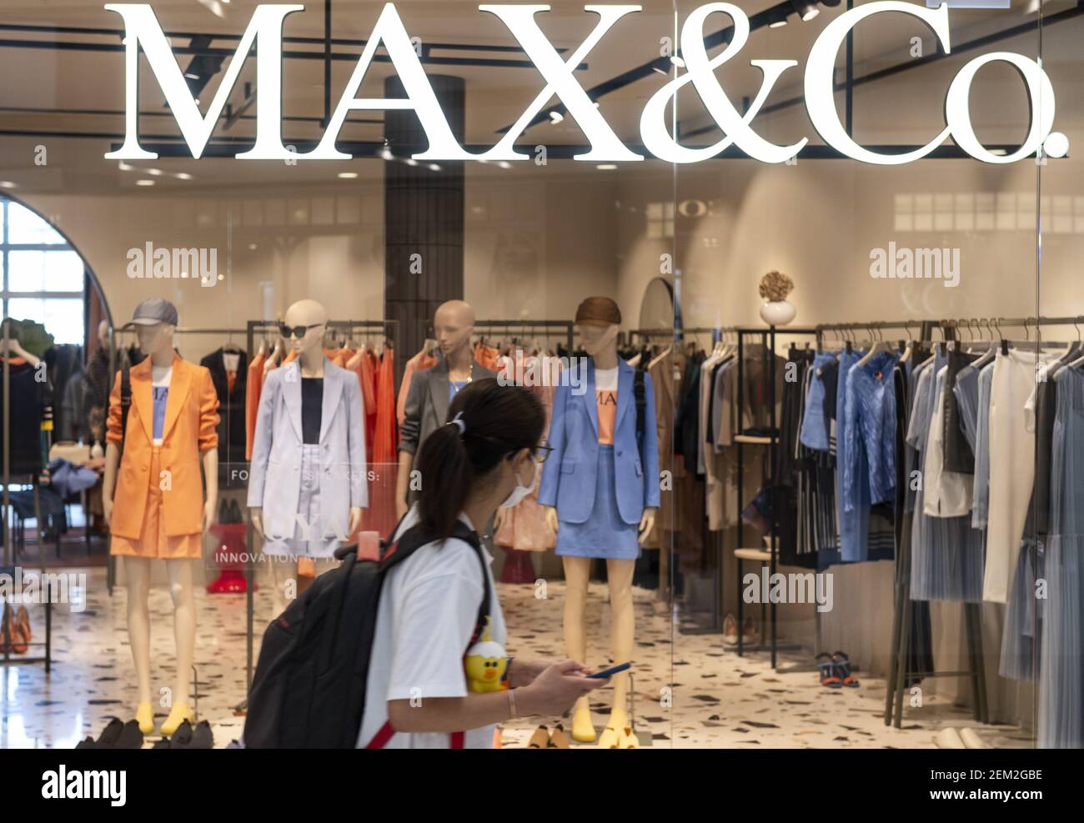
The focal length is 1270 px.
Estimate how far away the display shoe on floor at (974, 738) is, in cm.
469.1
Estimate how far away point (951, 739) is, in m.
4.668
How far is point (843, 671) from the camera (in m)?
4.766
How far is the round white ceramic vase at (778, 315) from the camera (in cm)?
478.1
